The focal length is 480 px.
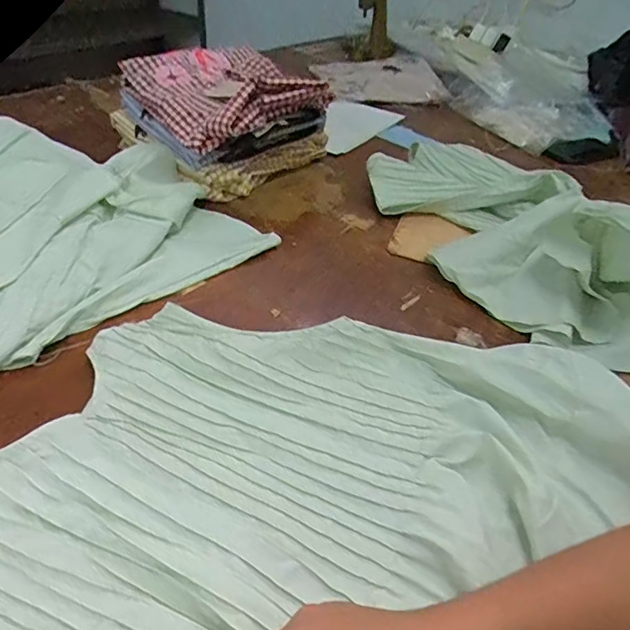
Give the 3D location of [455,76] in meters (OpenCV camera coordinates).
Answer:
(0.329, -0.558, 1.127)

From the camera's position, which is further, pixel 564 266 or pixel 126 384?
pixel 564 266

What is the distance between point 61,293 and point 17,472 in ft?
0.698

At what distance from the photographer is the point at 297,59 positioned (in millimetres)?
1333

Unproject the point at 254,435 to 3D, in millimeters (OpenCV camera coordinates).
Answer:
(-54, 108, 431)

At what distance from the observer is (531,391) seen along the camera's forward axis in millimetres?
441

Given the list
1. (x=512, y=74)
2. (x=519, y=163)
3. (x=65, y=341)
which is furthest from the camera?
(x=512, y=74)

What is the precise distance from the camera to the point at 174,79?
0.772 metres

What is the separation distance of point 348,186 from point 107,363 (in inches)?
19.03

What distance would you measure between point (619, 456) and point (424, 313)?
24.7 cm

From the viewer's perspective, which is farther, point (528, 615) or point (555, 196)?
point (555, 196)

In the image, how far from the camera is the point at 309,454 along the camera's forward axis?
16.55 inches

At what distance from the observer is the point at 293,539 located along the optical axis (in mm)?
360

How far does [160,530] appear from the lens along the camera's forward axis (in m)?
0.351

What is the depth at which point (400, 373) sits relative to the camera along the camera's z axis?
1.570 ft

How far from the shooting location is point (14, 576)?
1.084 feet

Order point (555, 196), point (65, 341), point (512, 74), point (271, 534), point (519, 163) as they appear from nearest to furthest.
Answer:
point (271, 534)
point (65, 341)
point (555, 196)
point (519, 163)
point (512, 74)

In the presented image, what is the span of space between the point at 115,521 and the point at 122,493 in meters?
0.021

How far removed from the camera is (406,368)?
1.578 ft

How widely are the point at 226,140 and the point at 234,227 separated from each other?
4.92 inches

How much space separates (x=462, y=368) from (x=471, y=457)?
0.297ft

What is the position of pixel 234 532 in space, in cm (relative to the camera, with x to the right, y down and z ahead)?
(-5.9, 16.0, 35.5)

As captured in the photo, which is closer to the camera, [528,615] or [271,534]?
[528,615]
